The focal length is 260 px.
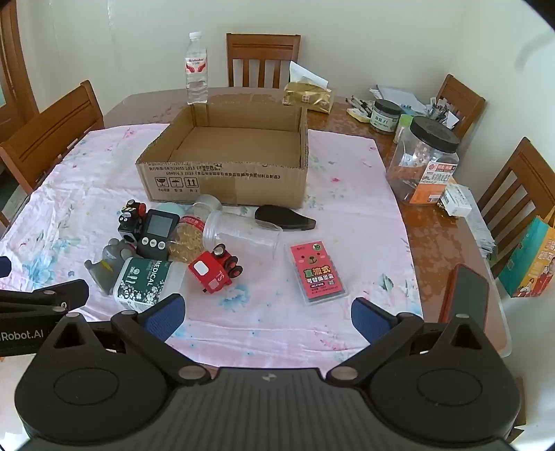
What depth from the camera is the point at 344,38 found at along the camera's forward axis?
1.03 m

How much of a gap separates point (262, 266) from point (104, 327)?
0.25 metres

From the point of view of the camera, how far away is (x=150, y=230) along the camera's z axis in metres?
0.33

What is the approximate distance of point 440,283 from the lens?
313mm

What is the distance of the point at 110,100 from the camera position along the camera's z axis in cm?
130.0

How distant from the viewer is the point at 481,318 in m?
0.26

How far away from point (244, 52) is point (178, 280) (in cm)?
130.6

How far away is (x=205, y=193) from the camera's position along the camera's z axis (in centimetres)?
36.9

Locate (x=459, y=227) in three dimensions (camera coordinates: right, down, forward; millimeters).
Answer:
(355, -19, 385)

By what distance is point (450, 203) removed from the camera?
0.38 metres

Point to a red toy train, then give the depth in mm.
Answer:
[214,268], 264 mm

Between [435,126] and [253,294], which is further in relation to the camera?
[435,126]

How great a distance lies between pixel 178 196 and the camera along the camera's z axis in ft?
1.24

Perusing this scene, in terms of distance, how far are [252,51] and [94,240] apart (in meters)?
1.24

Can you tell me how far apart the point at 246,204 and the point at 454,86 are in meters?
1.44

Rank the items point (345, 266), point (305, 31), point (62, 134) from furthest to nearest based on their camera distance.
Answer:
point (305, 31)
point (62, 134)
point (345, 266)

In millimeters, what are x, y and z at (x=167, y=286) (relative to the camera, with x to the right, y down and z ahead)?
(-106, 51, 252)

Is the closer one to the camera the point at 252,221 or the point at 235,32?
the point at 252,221
